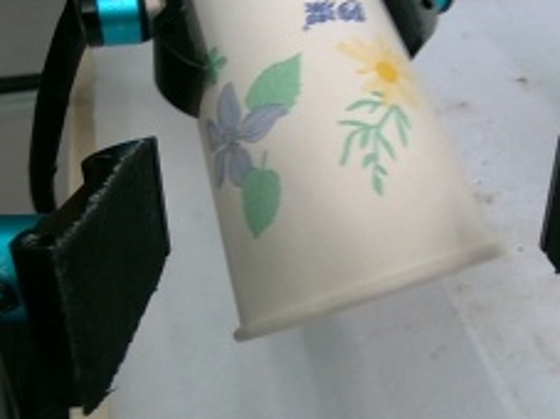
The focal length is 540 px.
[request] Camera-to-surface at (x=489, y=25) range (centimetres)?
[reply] 37.3 centimeters
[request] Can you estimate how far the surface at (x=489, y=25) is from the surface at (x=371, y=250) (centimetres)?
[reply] 33.8 centimeters
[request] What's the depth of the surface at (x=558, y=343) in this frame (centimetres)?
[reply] 20.4 centimeters
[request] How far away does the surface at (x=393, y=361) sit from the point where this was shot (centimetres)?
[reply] 20.3 centimeters
